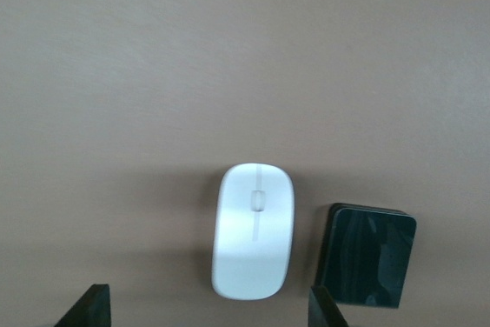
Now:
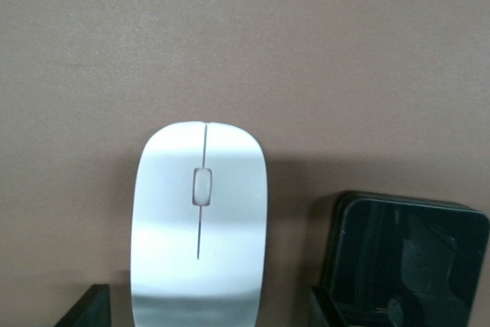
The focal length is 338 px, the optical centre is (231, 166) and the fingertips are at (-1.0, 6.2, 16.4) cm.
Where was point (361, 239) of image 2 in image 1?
[345, 230]
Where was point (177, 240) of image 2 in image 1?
[243, 230]
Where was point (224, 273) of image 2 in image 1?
[268, 249]
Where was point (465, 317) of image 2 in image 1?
[400, 288]
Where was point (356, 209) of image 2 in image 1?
[343, 213]
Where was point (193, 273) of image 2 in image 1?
[251, 249]
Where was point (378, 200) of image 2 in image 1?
[355, 209]
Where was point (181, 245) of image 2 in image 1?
[245, 232]
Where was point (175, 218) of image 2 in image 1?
[242, 217]
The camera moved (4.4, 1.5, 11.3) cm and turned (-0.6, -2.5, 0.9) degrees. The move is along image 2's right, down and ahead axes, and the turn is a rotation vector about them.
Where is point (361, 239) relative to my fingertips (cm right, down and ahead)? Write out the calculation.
In image 1: (345, 230)
Lens distortion: small, but there's too little parallax to triangulate reliably
Estimated depth ≈ 15.4 cm
Right of the camera = (x - centre x) * depth / focal length = (361 - 231) * 15.4 / 338 = 5.9 cm
Down from the camera = (y - centre y) * depth / focal length = (239 - 166) * 15.4 / 338 = 3.3 cm
From the fingertips = (right, down, depth) - fingertips = (5.9, 3.3, 15.4) - (-1.0, 6.2, 16.4) = (6.9, -2.9, -1.0) cm
Is that point where the fingertips would close? no
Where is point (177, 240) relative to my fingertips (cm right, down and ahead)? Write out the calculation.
In image 1: (243, 230)
Lens distortion: small
Without the rotation = (243, 230) rotated by (0.6, 2.5, -0.9) degrees = (259, 226)
Disparity in x = 259 - 177 = 82 px
Pixels from centre = 259 - 231 = 28 px
Depth = (focal length * move right - pixels from centre * move ahead) / disparity = (338 * 4.4 - 28 * 11.3) / 82 = (1487.2 - 316.4) / 82 = 1170.8 / 82 = 14.3 cm
Right of the camera = (x - centre x) * depth / focal length = (177 - 231) * 14.3 / 338 = -2.3 cm
Down from the camera = (y - centre y) * depth / focal length = (240 - 166) * 14.3 / 338 = 3.1 cm
From the fingertips = (right, down, depth) - fingertips = (-2.3, 3.1, 14.3) - (-1.0, 6.2, 16.4) = (-1.3, -3.1, -2.1) cm
Is that point where the fingertips would close? no
